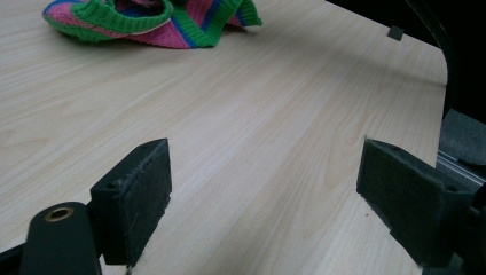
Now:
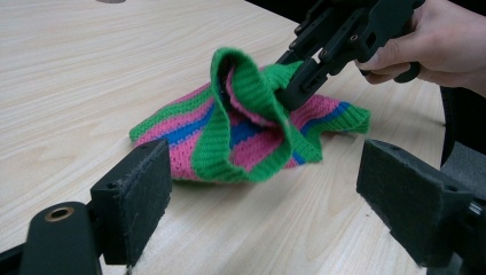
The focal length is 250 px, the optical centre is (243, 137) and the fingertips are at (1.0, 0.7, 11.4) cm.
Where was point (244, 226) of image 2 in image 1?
[236, 205]
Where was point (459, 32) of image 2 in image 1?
out of view
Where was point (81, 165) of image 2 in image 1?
[55, 148]
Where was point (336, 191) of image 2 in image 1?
[332, 165]
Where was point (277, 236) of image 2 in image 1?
[272, 214]
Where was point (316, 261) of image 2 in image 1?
[313, 238]
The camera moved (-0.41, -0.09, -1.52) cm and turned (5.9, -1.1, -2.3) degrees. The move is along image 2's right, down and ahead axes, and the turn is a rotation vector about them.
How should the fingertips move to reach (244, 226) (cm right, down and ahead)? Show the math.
In image 1: (236, 205)
Lens distortion: small
Corrected for the turn = (236, 205) rotated by (-5.9, 1.1, 2.3) degrees = (237, 233)
Parallax in x = 237 - 244 = -7 px, too small to triangulate
Depth ≈ 16.8 cm
Right of the camera = (x - centre x) × depth / focal length = (244 - 243) × 16.8 / 250 = 0.1 cm
Down from the camera = (y - centre y) × depth / focal length = (226 - 137) × 16.8 / 250 = 6.0 cm
From the fingertips = (right, down, depth) - fingertips = (0.1, 6.0, 16.8) - (1.0, 0.7, 11.4) = (-0.9, 5.3, 5.4) cm
If I closed now, would that point be between the fingertips? no
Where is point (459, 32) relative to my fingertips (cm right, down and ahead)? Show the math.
In image 1: out of view, so can't triangulate
Depth ≈ 19.7 cm
Right of the camera ≈ 17.2 cm
Down from the camera ≈ -8.4 cm
From the fingertips = (right, down, depth) - fingertips = (17.2, -8.4, 19.7) - (1.0, 0.7, 11.4) = (16.2, -9.1, 8.3) cm
If I closed now, would that point be between the fingertips? no
